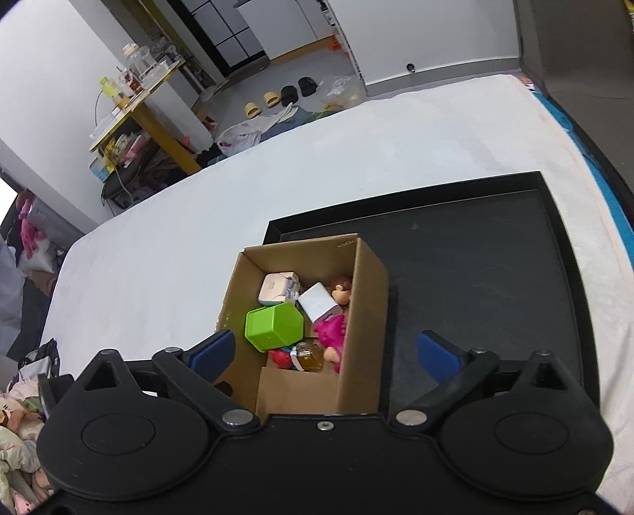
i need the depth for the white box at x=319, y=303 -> 329 millimetres.
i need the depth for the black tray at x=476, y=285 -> 300 millimetres.
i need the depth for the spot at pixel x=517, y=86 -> 414 millimetres.
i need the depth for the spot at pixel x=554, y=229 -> 275 millimetres.
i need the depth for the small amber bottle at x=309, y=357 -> 300 millimetres.
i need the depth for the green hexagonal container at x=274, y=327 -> 290 millimetres.
